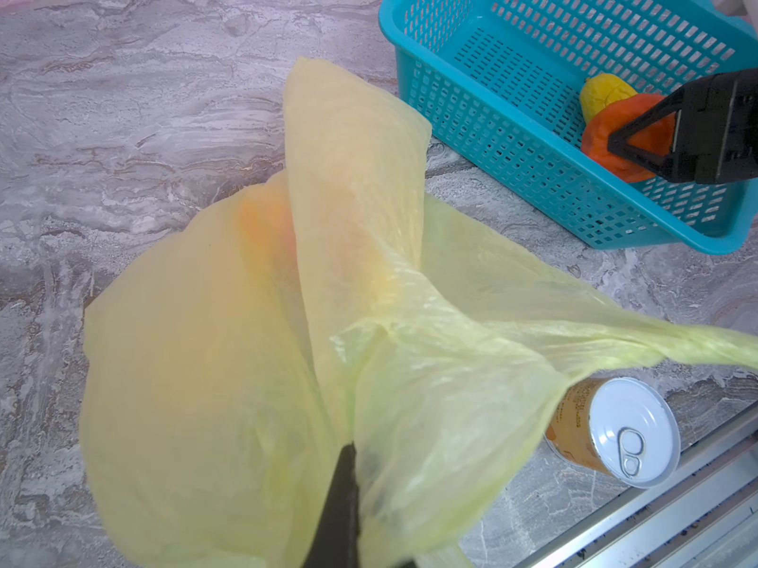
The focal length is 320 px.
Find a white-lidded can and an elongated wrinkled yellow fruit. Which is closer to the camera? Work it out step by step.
White-lidded can: at (632, 432), depth ≈ 25.0 cm
Elongated wrinkled yellow fruit: at (603, 93), depth ≈ 37.1 cm
Comparison: 25.0 < 37.1
Closer to the camera: white-lidded can
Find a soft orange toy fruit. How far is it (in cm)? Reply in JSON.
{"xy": [594, 140], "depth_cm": 32.4}
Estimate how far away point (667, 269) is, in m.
0.361
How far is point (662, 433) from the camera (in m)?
0.251
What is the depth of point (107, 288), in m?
0.299
